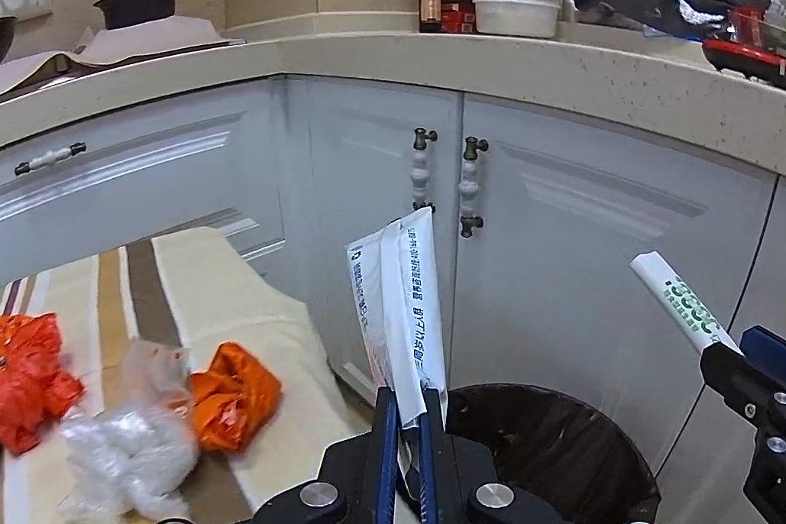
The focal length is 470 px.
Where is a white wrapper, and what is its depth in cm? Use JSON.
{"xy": [393, 272], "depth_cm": 14.8}
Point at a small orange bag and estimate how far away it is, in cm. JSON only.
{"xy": [236, 396], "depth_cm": 21.3}
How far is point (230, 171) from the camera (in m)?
0.75
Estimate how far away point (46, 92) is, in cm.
46.4
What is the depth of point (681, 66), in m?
0.28
